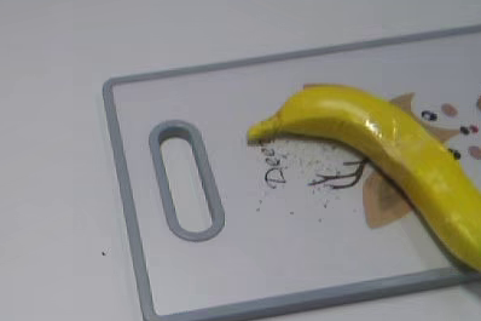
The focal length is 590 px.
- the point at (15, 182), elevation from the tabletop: 0 cm
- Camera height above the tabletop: 34 cm
